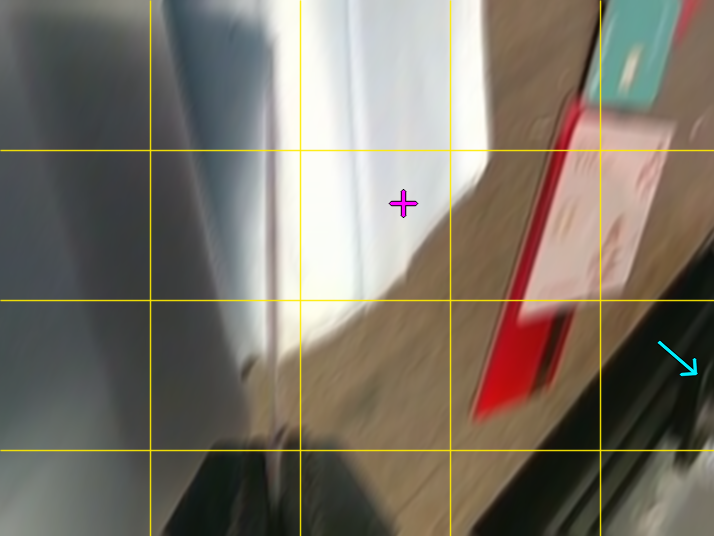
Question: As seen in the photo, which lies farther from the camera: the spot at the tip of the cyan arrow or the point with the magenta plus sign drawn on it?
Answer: The spot at the tip of the cyan arrow

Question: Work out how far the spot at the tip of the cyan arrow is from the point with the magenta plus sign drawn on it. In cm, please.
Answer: 31.3 cm

